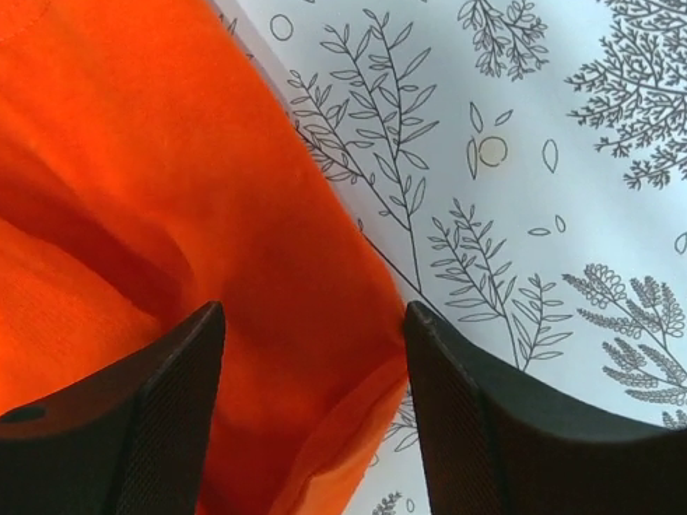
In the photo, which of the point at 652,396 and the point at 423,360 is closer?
the point at 423,360

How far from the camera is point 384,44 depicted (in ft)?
0.44

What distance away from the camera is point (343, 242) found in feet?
0.47

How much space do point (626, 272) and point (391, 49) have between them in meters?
0.08

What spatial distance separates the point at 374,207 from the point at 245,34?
56 millimetres

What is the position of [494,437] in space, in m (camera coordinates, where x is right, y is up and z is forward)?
(0.020, -0.024, 0.076)

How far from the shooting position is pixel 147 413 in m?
0.09

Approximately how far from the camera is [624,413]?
0.16 m

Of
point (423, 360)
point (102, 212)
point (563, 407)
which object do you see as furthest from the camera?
point (102, 212)

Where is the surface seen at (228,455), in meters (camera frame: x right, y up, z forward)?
(-0.033, -0.058, 0.160)

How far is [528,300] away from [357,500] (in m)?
0.09

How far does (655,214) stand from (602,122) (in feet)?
0.09

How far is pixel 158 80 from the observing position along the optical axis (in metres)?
0.14

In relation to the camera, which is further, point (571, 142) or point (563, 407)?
point (571, 142)

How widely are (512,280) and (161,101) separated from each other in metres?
0.10

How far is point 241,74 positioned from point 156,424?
0.09 metres

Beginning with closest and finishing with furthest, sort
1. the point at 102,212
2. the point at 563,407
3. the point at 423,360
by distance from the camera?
the point at 563,407 < the point at 423,360 < the point at 102,212

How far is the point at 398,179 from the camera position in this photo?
0.14 m

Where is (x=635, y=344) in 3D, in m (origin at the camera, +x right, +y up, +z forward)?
(0.078, -0.023, 0.151)

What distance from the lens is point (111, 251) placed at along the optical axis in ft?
0.50

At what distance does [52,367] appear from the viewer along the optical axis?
0.13m

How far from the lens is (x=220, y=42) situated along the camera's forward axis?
0.13m
